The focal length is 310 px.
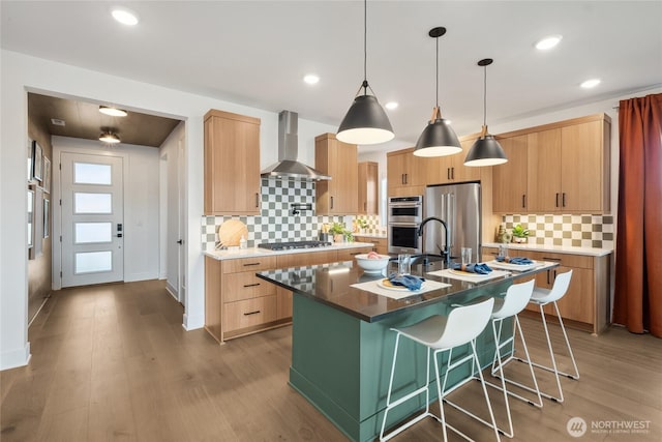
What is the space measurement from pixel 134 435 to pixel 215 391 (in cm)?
55

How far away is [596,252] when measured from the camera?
348cm

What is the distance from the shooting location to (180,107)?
3555 millimetres

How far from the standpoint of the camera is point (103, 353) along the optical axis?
9.64 feet

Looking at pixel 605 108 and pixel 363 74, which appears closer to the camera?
pixel 363 74

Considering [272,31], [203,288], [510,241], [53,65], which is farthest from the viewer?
[510,241]

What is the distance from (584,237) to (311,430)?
4014 millimetres

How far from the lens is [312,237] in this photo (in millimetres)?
4645

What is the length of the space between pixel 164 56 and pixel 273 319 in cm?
281

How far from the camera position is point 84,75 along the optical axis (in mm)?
3000

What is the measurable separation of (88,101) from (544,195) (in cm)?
522

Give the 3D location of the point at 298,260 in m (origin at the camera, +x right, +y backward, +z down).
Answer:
(-0.39, -3.74, 0.47)

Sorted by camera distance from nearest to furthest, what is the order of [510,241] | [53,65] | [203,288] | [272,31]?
[272,31] < [53,65] < [203,288] < [510,241]

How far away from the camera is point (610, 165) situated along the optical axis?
3711mm

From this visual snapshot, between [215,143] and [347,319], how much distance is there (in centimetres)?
257

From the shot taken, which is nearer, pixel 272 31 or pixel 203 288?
pixel 272 31

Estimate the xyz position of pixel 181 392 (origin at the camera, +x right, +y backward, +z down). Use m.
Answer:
(-1.09, -2.29, 1.25)

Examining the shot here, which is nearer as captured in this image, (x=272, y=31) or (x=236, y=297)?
(x=272, y=31)

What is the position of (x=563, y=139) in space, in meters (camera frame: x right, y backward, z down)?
(2.81, -3.80, -0.99)

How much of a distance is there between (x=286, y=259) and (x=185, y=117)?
1.99 m

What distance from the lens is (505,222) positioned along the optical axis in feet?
15.3

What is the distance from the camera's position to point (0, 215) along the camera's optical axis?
2.62m

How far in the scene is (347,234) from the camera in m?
4.79
